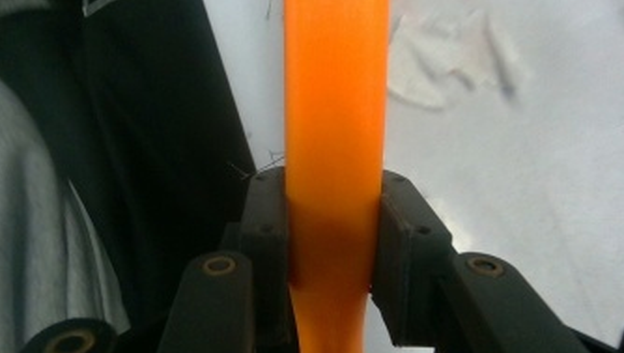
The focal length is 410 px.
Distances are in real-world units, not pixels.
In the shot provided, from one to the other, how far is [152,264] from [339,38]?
0.753 ft

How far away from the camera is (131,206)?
0.865 ft

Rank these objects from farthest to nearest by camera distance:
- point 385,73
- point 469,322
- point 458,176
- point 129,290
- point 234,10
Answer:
point 129,290 > point 234,10 > point 458,176 > point 385,73 > point 469,322

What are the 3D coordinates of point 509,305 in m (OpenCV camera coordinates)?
(0.030, 0.019, 0.062)

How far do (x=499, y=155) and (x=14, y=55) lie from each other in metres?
0.308

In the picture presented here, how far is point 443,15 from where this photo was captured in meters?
0.172

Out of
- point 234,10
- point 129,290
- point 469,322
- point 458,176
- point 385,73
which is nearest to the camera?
point 469,322

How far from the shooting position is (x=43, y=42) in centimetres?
27.5

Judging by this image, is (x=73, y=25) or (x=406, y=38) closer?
(x=406, y=38)

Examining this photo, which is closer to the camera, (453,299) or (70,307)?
(453,299)

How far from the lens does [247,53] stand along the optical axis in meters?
0.189

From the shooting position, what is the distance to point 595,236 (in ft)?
0.522

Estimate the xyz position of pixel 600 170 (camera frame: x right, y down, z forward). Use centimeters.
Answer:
(11.0, -0.2, 16.0)

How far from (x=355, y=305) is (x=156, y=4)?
0.236 meters

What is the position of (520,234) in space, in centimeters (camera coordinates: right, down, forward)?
(8.2, 2.3, 16.4)

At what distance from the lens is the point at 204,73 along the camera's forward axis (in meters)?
0.224

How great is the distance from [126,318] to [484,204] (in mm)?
237

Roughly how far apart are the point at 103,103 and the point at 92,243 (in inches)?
3.76

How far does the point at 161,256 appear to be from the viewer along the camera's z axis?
0.858ft

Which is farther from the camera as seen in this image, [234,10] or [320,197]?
[234,10]

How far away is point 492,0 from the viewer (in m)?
0.169

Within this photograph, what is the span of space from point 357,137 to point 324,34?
22mm

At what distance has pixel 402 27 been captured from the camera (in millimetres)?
175
